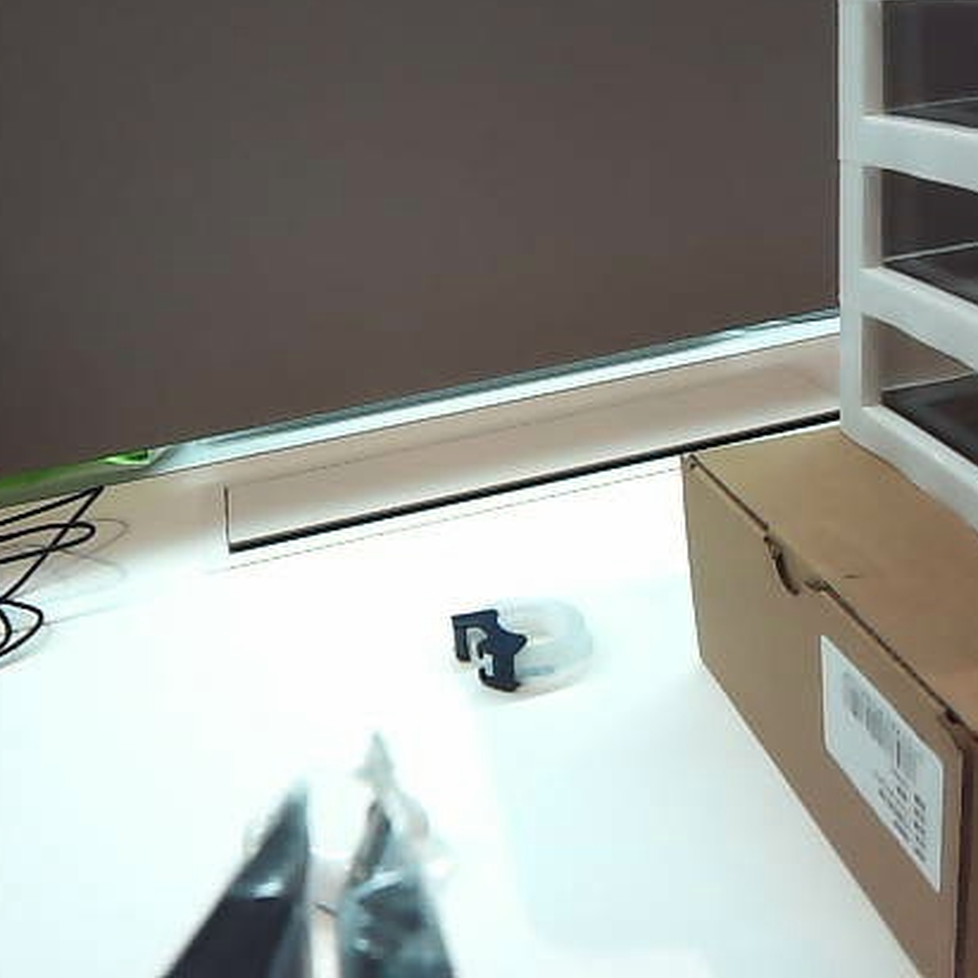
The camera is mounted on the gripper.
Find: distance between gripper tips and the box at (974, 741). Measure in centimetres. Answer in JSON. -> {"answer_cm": 20.7}
